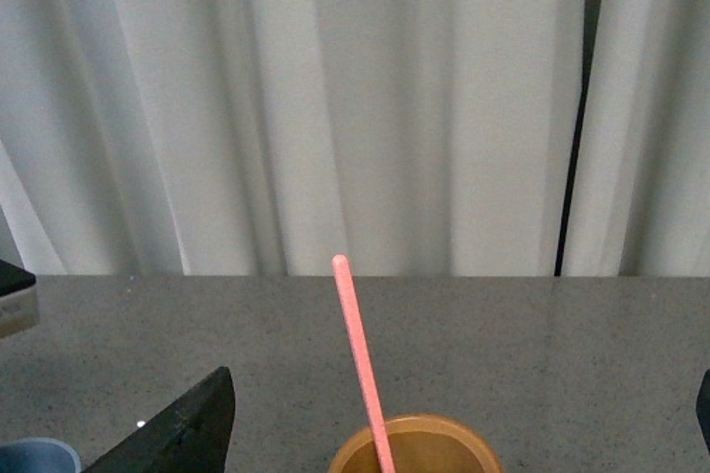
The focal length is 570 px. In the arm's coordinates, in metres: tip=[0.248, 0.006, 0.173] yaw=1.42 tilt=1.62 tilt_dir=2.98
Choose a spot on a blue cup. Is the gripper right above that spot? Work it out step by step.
Blue cup: pixel (29, 469)
Spot straight below the gripper: below the image
Gap right in the image ≈ -0.220 m
Gap up in the image ≈ 0.141 m
Image right, in the arm's axes = (cos(yaw), sin(yaw)) = (cos(1.42), sin(1.42)) = (0.150, 0.989)
Image up, in the arm's axes = (-sin(yaw), cos(yaw)) = (-0.989, 0.150)
Move = gap right · image right + gap up · image up = -0.220 · (0.150, 0.989) + 0.141 · (-0.989, 0.150) = (-0.172, -0.196) m
Target = tip + move = (0.248, 0.006) + (-0.172, -0.196) = (0.076, -0.190) m
Length of the move = √((-0.172)² + (-0.196)²) = 0.261 m
Lined up (within 0.02 m)? 0.261 ≥ 0.02, so no
